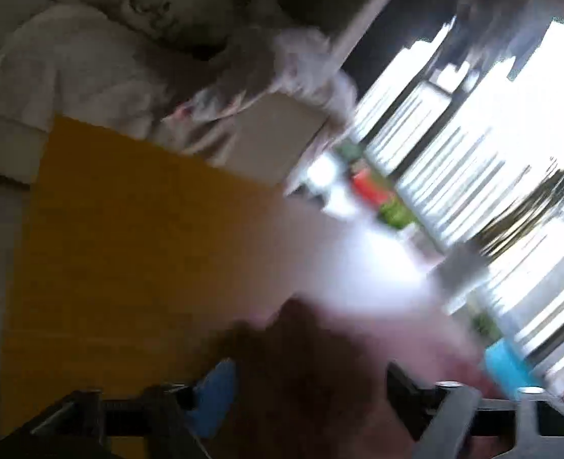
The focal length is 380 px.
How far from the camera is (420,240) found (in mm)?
2546

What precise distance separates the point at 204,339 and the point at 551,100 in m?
2.739

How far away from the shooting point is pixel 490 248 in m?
1.990

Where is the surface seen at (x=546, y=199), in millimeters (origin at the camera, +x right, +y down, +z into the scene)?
(1534, -223, 1837)

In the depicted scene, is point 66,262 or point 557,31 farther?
point 557,31

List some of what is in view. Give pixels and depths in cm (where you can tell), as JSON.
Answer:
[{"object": "garment", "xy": [317, 370]}, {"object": "tabletop", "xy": [129, 253], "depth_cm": 26.4}]

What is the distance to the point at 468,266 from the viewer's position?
1990mm

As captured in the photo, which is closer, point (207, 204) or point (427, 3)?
point (207, 204)

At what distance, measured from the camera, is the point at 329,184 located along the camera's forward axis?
2693 millimetres

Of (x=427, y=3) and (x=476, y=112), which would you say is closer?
(x=427, y=3)

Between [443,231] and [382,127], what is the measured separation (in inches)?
57.08

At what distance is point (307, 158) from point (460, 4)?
2.250 meters

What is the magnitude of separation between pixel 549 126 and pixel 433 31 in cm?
112.4

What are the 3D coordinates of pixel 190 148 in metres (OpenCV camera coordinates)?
(-0.233, -0.209, 0.936)

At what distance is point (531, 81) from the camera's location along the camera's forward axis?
7.078 ft

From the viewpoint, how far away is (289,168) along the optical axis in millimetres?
1096

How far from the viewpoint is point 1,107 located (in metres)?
0.698

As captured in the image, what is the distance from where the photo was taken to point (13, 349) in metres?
0.154
